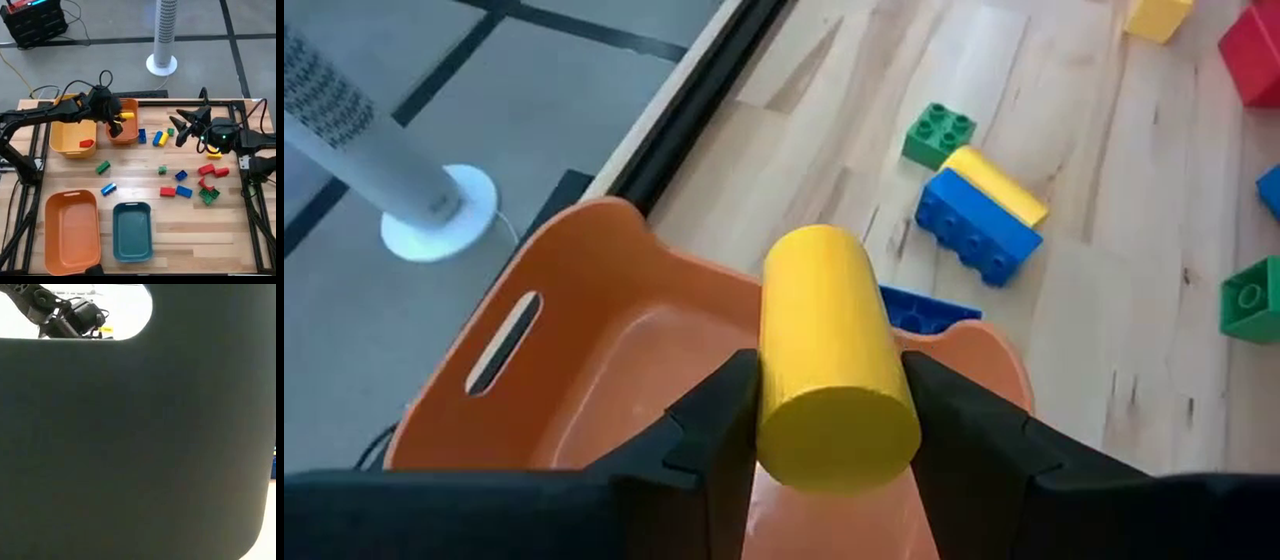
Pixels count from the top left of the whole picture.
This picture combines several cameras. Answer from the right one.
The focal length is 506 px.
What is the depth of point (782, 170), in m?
0.317
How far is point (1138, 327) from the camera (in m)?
0.265
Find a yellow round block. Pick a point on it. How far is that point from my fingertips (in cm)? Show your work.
Where the fingertips would meet: at (833, 372), depth: about 11.0 cm
Yellow round block: at (819, 311), depth: about 9.6 cm
Ahead = object depth - fingertip depth = 9.6 - 11.0 = -1.4 cm
Right of the fingertips: about -0.4 cm
Down from the fingertips: about -1.4 cm
Total distance = sqrt(ahead^2 + right^2 + down^2) = sqrt((-1.4)^2 + (-0.4)^2 + (-1.4)^2) = 2.0 cm
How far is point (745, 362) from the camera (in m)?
0.096
